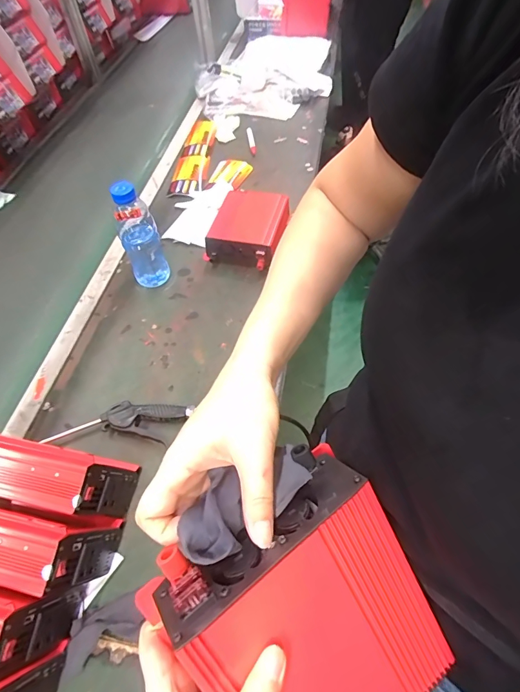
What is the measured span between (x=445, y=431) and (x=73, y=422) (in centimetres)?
59.0

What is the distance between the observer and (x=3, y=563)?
39.4cm

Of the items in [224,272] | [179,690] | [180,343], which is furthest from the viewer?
[224,272]

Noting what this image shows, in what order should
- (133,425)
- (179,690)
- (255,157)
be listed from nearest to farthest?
(179,690) < (133,425) < (255,157)

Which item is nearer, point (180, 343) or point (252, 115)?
point (180, 343)

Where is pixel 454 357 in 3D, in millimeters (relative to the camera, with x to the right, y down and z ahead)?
(90, 5, 181)

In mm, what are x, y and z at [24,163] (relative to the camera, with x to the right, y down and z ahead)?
(-640, -495, 1055)

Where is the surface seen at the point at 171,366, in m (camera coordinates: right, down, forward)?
(-0.156, 0.036, 0.681)

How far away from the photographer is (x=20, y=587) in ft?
1.26

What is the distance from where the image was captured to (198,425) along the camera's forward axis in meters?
0.25

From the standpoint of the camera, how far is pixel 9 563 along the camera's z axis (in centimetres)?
39.3

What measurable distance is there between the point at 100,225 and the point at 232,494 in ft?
3.42

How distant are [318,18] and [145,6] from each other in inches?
30.17

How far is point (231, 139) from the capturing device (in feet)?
3.60

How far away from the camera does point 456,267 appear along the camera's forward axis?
183mm

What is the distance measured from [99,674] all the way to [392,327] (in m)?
0.52

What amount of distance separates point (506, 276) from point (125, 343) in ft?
2.14

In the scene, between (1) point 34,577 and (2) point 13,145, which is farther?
(2) point 13,145

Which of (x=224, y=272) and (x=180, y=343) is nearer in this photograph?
(x=180, y=343)

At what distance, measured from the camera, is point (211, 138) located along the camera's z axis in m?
1.10

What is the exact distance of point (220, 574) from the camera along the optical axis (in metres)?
0.23

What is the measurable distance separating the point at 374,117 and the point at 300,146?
0.91 m

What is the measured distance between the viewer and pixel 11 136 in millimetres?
1042
